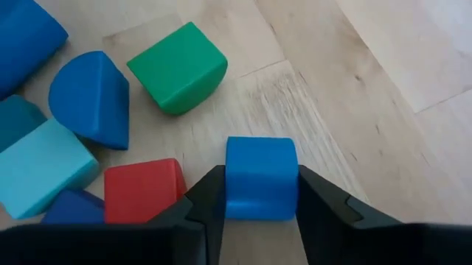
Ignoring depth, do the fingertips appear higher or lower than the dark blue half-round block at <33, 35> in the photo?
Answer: lower
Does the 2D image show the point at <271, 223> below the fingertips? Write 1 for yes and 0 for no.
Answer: 1
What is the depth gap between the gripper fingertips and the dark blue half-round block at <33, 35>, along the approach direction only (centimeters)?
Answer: around 3.1 centimeters
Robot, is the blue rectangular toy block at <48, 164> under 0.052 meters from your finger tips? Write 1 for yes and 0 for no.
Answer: 0
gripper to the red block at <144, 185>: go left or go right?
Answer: left
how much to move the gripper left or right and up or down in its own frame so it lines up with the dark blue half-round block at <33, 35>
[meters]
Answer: 0.112 meters left; 0.060 meters up
